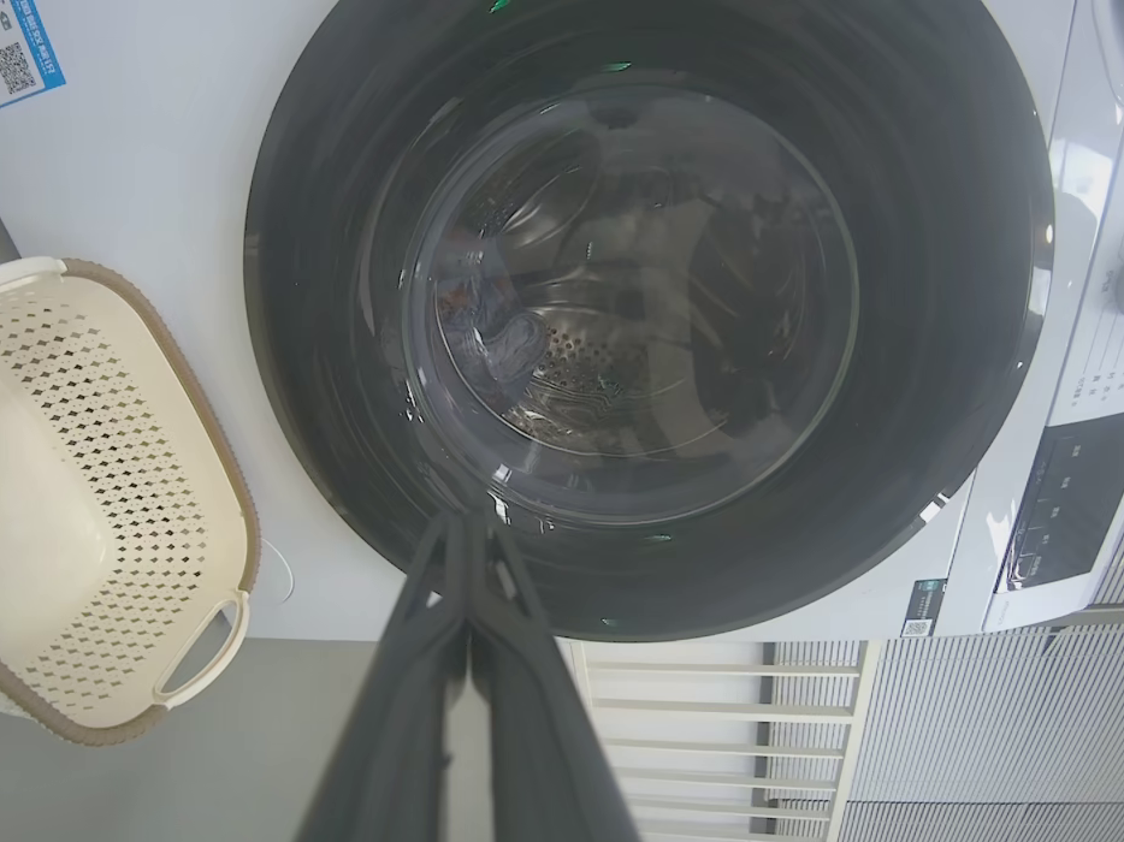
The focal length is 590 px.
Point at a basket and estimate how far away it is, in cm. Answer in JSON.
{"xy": [15, 505], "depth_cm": 44.2}
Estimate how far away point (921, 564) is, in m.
0.425
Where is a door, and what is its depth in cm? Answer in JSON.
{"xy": [315, 301], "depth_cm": 36.9}
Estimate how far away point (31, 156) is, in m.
0.399
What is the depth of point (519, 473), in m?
0.462
